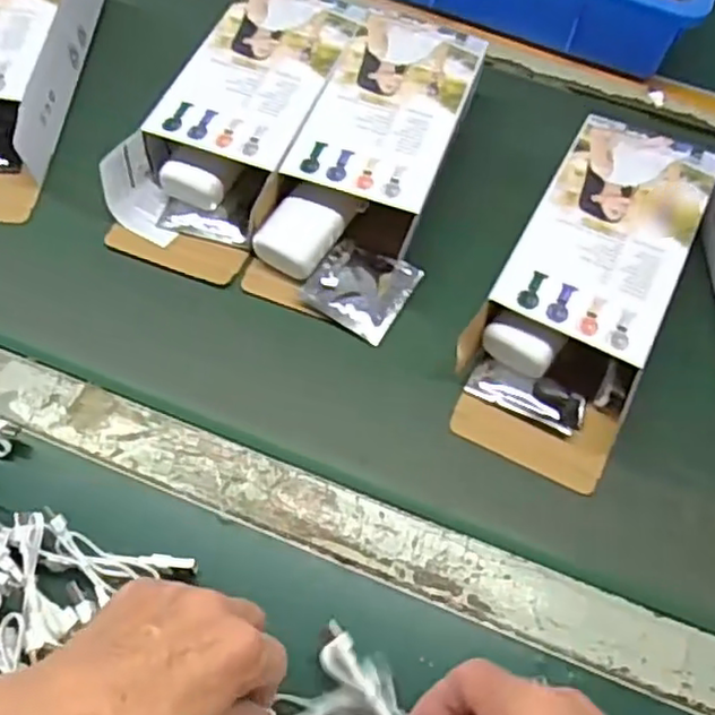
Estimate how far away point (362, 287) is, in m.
0.487
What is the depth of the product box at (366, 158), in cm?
51.6
